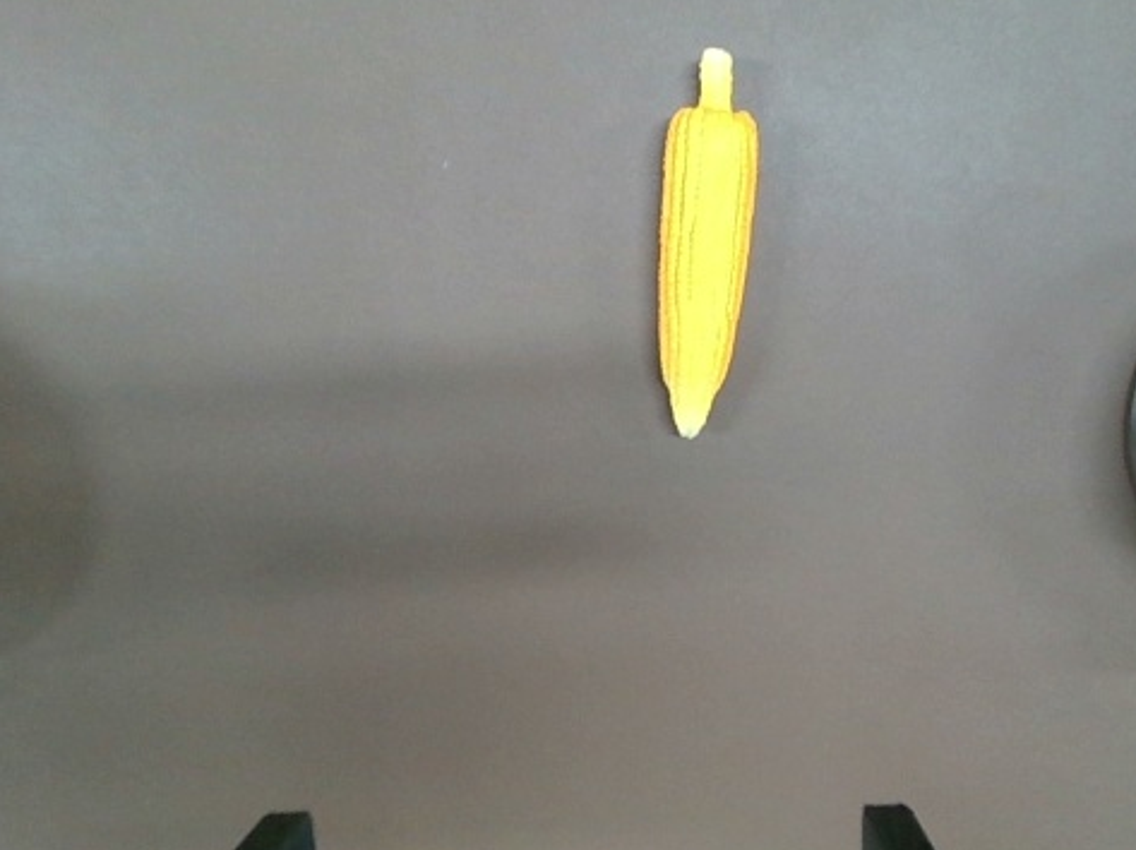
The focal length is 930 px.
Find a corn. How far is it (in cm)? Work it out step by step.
Location: (714, 142)
Edge pixels: (691, 436), (719, 50)
Apparent size = sqrt((719 - 691)^2 + (436 - 50)^2) = 387 px
True size ≈ 21.0 cm
Distance = focal length * true size / apparent size = 930 * 21.0 / 387 = 50.5 cm
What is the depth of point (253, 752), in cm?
63.4
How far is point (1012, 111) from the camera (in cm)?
51.3
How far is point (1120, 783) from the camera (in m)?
0.624
